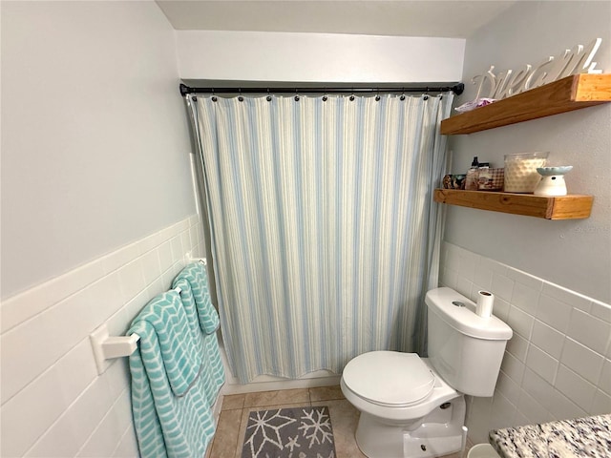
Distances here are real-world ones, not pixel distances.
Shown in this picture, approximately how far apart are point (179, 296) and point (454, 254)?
4.68ft

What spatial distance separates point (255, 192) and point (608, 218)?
1387mm

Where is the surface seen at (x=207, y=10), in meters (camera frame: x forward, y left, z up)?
(1.08, 0.42, 0.94)

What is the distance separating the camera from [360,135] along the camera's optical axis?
1376mm

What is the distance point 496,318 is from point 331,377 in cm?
112

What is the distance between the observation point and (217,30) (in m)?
1.23

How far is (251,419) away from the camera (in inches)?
61.0

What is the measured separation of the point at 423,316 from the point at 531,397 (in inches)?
25.4

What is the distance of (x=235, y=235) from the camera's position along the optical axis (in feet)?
4.67

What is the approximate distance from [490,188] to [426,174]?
1.31ft

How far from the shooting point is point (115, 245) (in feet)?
2.30

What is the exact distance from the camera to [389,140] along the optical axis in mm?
1390

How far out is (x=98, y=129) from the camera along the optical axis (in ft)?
2.19

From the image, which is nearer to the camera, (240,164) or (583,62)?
(583,62)

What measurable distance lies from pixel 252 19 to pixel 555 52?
1226 mm

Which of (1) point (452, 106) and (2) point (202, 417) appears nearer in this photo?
(2) point (202, 417)

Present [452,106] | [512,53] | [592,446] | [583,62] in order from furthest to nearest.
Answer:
[452,106]
[512,53]
[583,62]
[592,446]

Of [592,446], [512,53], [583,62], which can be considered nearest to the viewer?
[592,446]

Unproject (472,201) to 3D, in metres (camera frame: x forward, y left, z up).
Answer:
(1.12, -0.74, 0.12)

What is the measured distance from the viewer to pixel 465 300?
129 centimetres

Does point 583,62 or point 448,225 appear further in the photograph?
point 448,225

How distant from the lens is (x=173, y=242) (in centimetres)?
106

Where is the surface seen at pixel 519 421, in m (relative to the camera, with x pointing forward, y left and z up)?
(1.10, -0.94, -0.84)
